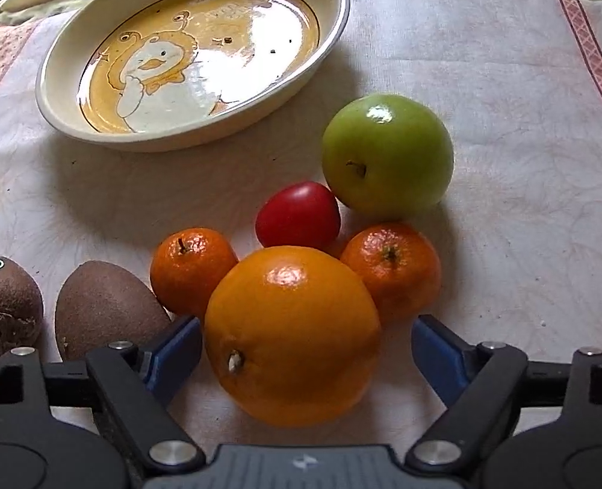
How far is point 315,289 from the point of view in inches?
5.25

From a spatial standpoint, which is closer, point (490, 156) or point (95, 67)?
point (490, 156)

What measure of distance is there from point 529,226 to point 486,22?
158 millimetres

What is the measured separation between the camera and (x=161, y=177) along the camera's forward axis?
0.227 meters

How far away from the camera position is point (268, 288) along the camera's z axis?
0.135 m

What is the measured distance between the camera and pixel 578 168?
19.9 centimetres

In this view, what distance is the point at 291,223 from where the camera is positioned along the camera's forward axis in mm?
181

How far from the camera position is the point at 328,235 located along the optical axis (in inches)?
7.17

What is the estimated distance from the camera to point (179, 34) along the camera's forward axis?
0.903 feet

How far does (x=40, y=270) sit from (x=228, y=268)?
0.116m

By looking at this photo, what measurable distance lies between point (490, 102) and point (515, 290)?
11.1 cm

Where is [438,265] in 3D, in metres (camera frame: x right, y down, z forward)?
(0.052, 0.008, 0.164)

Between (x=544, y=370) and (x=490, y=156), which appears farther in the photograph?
(x=490, y=156)

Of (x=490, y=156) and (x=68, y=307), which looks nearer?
(x=68, y=307)

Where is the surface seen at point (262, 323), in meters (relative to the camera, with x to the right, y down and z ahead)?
(-0.011, 0.023, 0.131)

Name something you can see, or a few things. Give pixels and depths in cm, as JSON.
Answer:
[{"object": "table", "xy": [537, 116], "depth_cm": 21.7}]

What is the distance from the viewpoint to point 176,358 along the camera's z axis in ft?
0.379

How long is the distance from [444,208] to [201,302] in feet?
0.376
